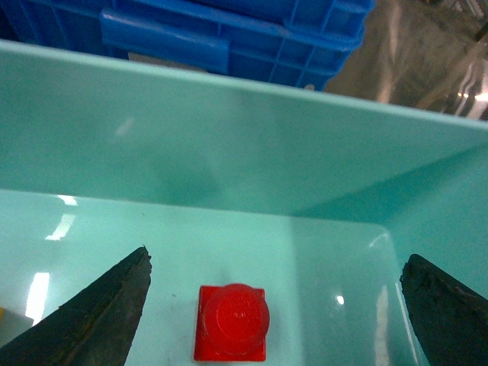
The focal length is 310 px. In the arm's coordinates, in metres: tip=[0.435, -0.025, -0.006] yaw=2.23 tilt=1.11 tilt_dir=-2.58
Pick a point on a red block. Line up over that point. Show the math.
Red block: pixel (232, 333)
Spot straight below the gripper: (256, 285)
Offset right in the image ≈ -0.010 m
Offset up in the image ≈ -0.019 m
Image right, in the arm's axes = (cos(yaw), sin(yaw)) = (cos(2.23), sin(2.23)) = (-0.612, 0.790)
Image up, in the arm's axes = (-sin(yaw), cos(yaw)) = (-0.790, -0.612)
Move = offset right · image right + offset up · image up = -0.010 · (-0.612, 0.790) + (-0.019) · (-0.790, -0.612) = (0.021, 0.004) m
New position = tip + move = (0.435, -0.025) + (0.021, 0.004) = (0.456, -0.021) m
Distance to move = √(0.021² + 0.004²) = 0.021 m
Lined up before the move (within 0.02 m)? 0.021 ≥ 0.02, so no
